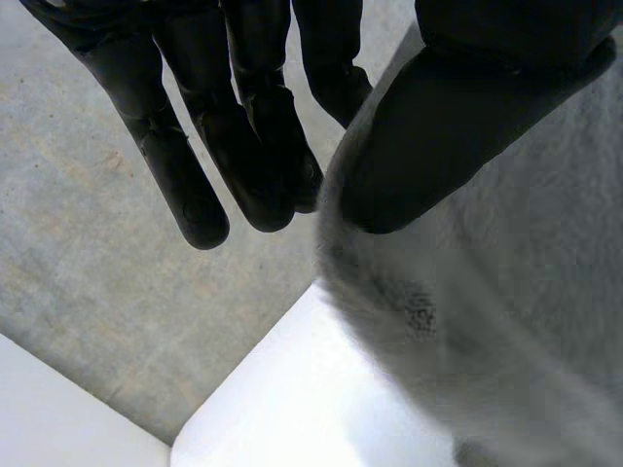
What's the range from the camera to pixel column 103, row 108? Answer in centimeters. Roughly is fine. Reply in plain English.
The depth of pixel column 103, row 108 is 63 cm.
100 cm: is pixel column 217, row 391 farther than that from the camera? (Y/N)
N
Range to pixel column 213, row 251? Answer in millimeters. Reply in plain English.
Pixel column 213, row 251 sits 702 mm from the camera.
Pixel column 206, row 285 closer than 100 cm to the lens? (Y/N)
Y
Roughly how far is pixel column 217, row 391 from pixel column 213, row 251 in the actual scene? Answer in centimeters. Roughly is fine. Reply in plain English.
The Euclidean distance from pixel column 217, row 391 to pixel column 213, row 251 measures 26 cm.
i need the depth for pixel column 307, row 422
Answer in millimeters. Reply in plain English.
From the lens, pixel column 307, row 422 is about 462 mm away.
